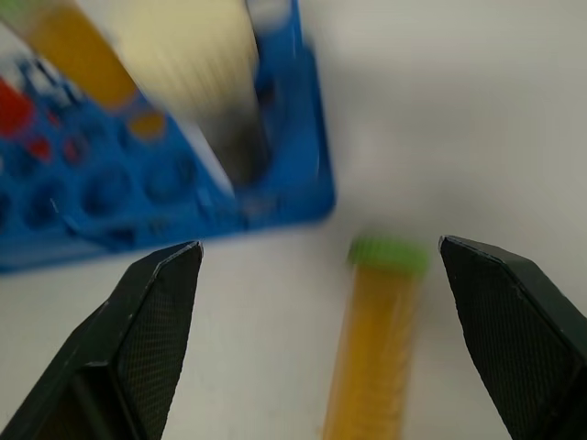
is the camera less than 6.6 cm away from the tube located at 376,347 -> no
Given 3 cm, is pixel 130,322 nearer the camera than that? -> no
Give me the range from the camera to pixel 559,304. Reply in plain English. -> I'd say 6 cm.
